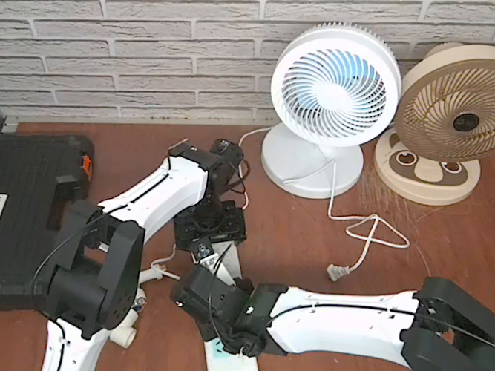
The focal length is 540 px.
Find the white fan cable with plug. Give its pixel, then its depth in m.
(371, 230), 0.926 m
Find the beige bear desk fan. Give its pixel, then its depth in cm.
(459, 105), 91.9 cm
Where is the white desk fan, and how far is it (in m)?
(334, 88), 0.905 m
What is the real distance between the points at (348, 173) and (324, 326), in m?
0.58
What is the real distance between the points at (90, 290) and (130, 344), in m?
0.35
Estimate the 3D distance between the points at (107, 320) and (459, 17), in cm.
89.2
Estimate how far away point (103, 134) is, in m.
1.22
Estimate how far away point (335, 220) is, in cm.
106.4
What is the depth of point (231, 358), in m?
0.86
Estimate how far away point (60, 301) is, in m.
0.61
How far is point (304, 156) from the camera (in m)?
1.13
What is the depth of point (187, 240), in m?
0.91
